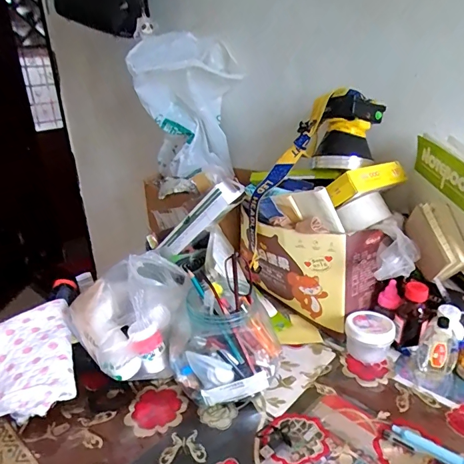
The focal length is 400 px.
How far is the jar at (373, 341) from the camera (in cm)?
59.0
